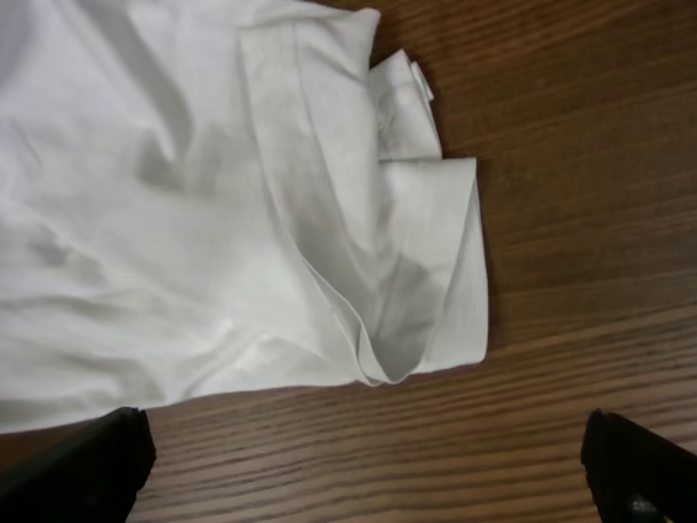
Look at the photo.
Q1. What's the distance from the claw tips to the white cloth at (195, 223)? Round it.
A1. Approx. 7 inches

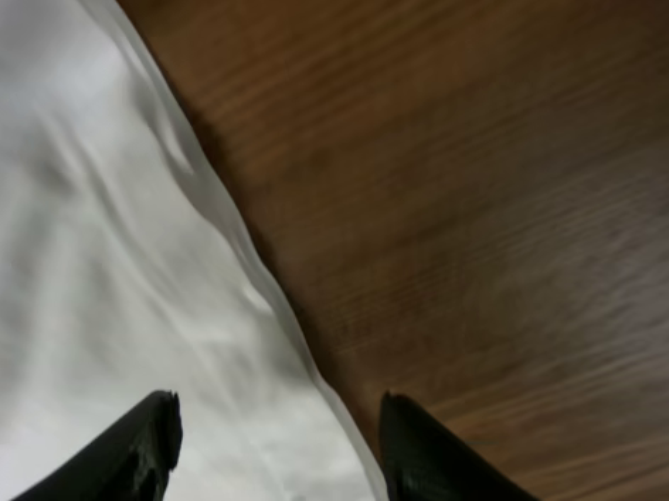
Q2. What's the distance from the claw tips to the white cloth at (17, 156)? Round it.
A2. Approx. 4 inches

